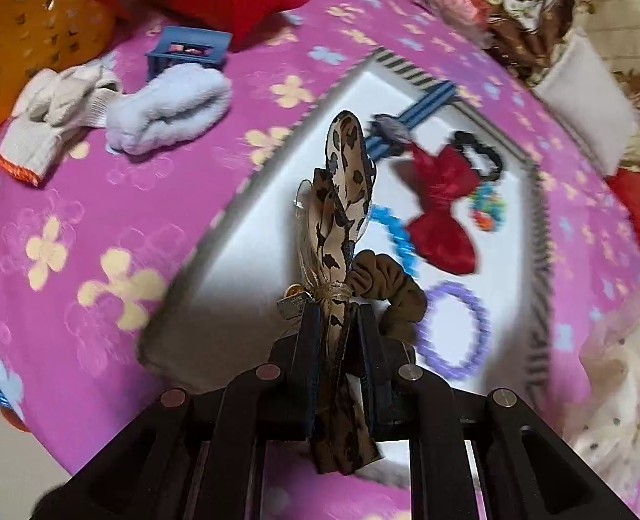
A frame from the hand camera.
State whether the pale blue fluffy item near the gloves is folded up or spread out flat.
Folded up

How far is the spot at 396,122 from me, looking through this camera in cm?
The spot at 396,122 sits about 23.5 centimeters away.

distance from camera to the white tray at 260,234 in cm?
It's 17.8 centimeters away.

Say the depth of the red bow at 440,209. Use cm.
Approximately 21.7 centimeters.

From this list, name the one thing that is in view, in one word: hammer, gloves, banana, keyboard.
Gloves

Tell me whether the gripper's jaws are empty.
No, they aren't

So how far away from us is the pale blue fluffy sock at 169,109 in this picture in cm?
Around 15.7 centimeters.

